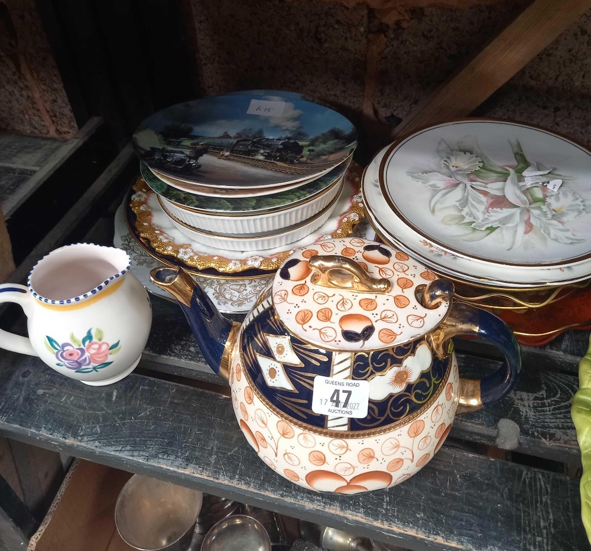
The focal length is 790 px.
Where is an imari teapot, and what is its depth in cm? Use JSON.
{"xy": [346, 364], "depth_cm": 52.6}
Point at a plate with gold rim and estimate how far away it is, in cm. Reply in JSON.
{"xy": [230, 260], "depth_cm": 68.6}
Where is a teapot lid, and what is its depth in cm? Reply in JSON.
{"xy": [357, 296], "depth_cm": 53.1}
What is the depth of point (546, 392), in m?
0.647
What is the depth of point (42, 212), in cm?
74.5
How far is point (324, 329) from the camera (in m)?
0.522
